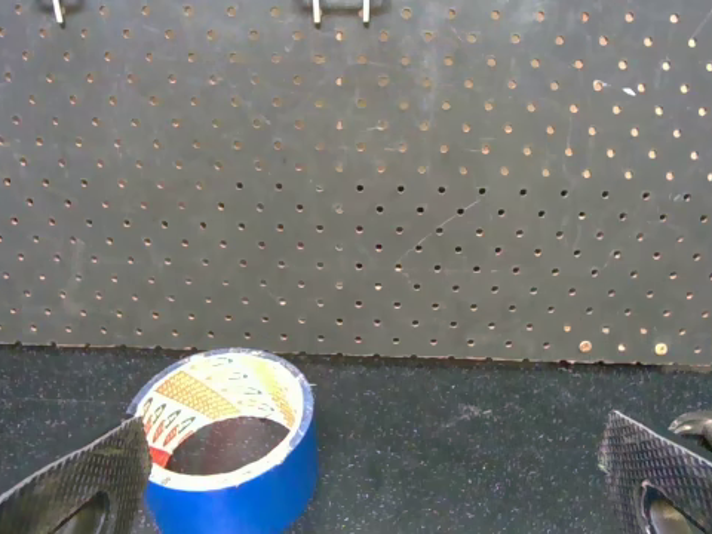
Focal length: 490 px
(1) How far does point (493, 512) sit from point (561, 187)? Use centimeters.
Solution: 18.9 centimeters
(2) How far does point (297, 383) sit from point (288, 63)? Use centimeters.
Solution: 18.3 centimeters
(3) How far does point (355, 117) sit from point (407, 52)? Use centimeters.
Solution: 4.7 centimeters
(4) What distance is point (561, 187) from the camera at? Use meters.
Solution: 0.292 meters
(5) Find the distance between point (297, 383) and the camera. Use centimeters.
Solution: 24.5 centimeters
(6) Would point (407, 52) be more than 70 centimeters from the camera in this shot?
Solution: No
